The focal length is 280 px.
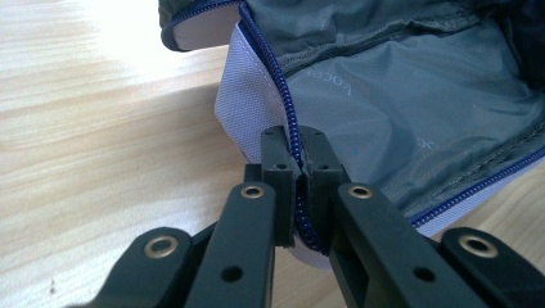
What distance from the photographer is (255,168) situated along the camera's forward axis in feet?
0.308

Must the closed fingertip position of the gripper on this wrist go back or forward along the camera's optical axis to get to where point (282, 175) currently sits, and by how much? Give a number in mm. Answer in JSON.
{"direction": "back", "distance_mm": 28}

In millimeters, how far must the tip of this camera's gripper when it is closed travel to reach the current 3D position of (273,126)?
8

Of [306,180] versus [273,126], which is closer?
[306,180]

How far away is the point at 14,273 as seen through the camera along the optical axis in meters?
0.144

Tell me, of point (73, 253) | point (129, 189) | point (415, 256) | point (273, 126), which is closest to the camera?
point (415, 256)

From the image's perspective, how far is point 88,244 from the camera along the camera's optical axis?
158 millimetres

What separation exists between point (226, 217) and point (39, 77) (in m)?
0.231

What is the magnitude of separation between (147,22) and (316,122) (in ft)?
0.756

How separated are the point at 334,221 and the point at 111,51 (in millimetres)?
247

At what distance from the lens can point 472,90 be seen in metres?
0.174

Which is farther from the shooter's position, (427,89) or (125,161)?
(125,161)

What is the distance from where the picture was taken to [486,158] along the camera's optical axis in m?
0.148

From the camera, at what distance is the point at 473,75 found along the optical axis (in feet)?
0.581

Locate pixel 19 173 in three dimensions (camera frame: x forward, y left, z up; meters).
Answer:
(0.170, 0.155, -0.012)

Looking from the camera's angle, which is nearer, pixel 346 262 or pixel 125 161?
pixel 346 262

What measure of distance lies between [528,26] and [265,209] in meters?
0.221

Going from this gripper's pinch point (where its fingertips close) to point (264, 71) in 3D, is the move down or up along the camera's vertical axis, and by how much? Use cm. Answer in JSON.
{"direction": "up", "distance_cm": 2.6}

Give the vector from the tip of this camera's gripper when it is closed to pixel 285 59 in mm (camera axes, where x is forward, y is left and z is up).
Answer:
(39, -2, 45)

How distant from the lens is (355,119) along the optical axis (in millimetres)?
132

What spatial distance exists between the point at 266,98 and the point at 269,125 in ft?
0.037

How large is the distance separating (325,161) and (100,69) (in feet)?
0.729

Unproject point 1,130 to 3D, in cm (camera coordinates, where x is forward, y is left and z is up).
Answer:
(18.1, 17.7, 1.6)

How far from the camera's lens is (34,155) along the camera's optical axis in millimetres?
177

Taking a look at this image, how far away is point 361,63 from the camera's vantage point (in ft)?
0.522

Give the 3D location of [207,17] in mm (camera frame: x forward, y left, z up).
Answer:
(150, 35, 74)

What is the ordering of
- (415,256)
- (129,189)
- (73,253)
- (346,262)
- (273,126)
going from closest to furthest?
(415,256)
(346,262)
(273,126)
(73,253)
(129,189)
